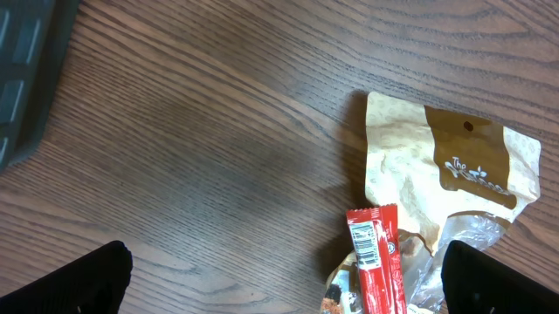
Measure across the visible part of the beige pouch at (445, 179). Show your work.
Actual span ≈ 10.2 cm
Edges: (429, 250), (461, 114)
Span in the image = √((461 - 429)² + (250 - 114)²) = 140 px
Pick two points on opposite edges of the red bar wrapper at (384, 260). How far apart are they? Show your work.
Actual span ≈ 2.9 cm
Edges: (358, 262), (400, 259)
Span in the image = √((400 - 358)² + (262 - 259)²) = 42 px
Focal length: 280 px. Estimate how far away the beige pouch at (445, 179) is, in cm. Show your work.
Distance from the camera = focal length · actual span / span in the image = 280 · 10.2 / 140 = 20.4 cm
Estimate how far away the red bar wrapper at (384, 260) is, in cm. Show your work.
Distance from the camera = focal length · actual span / span in the image = 280 · 2.9 / 42 = 19.3 cm
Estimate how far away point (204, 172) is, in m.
0.222
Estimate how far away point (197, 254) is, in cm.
23.8
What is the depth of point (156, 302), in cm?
24.8
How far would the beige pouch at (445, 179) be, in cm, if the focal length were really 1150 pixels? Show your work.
Distance from the camera = focal length · actual span / span in the image = 1150 · 10.2 / 140 = 83.8 cm
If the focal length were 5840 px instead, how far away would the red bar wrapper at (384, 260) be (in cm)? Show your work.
Distance from the camera = focal length · actual span / span in the image = 5840 · 2.9 / 42 = 403.2 cm
